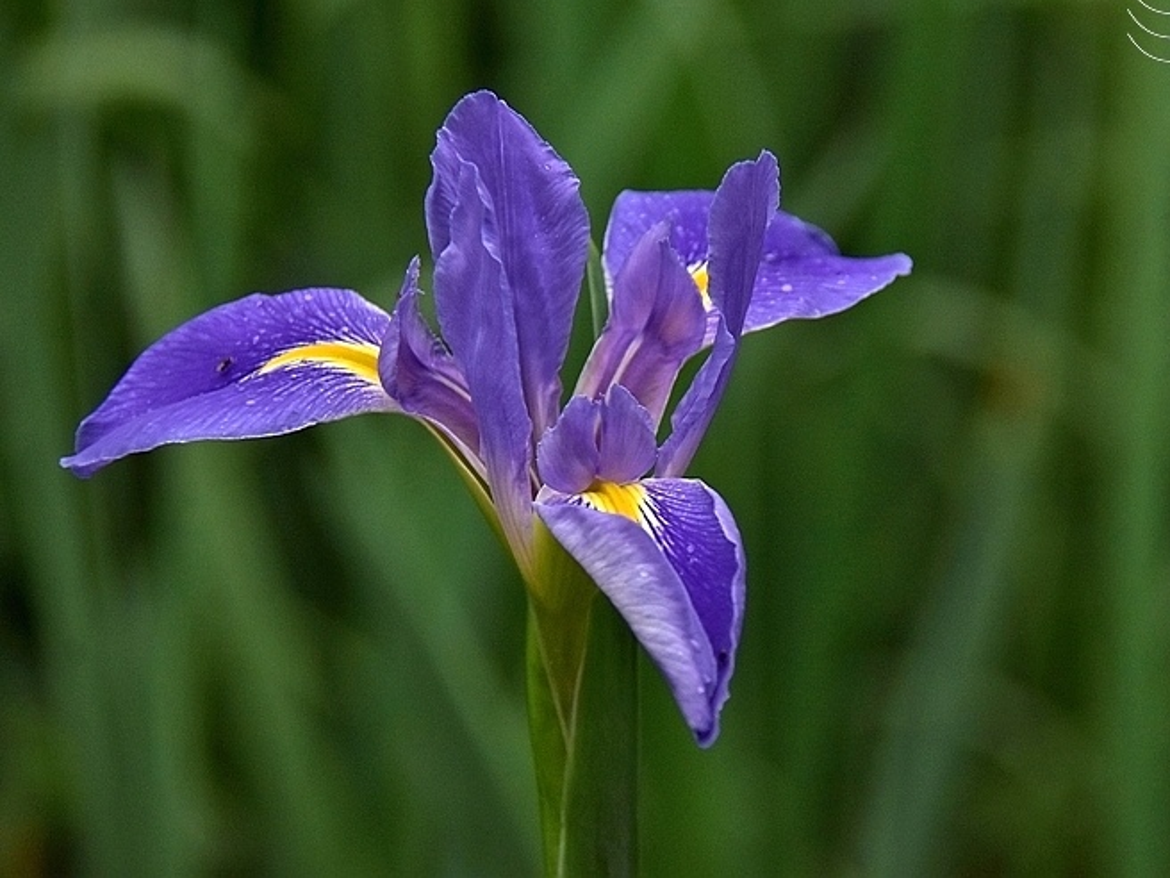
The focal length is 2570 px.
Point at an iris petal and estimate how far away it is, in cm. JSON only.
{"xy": [505, 284], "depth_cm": 32.5}
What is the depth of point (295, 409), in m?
0.327
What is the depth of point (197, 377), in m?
0.342
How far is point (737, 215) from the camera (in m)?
0.322
